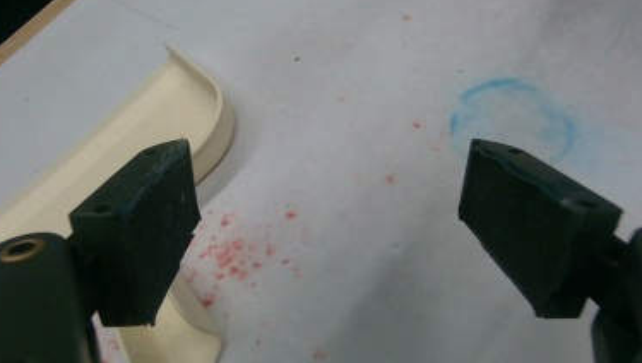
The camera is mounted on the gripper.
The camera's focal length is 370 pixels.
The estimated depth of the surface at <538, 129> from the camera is 0.151 metres.
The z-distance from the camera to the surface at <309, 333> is 0.138 metres.
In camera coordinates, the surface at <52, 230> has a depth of 0.201 metres.
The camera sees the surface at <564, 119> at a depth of 0.150 metres.
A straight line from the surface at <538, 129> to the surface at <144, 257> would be 0.149 metres long.
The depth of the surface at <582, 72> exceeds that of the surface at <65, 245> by 0.086 metres.
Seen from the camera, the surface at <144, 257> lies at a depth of 0.079 metres.
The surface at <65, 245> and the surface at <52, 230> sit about 0.164 metres from each other.
